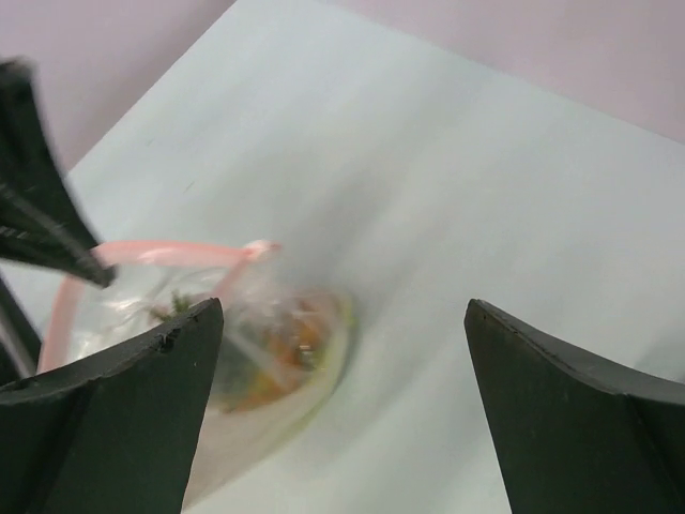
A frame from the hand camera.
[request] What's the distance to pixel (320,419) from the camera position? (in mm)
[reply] That's 458 mm.
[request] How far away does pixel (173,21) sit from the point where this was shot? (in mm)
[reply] Roughly 758 mm.
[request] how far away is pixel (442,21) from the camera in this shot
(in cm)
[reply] Around 55.1 cm.
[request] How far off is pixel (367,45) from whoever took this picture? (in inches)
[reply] Around 25.5 in.
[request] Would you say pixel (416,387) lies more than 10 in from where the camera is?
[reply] yes
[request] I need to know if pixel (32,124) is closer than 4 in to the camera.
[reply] no
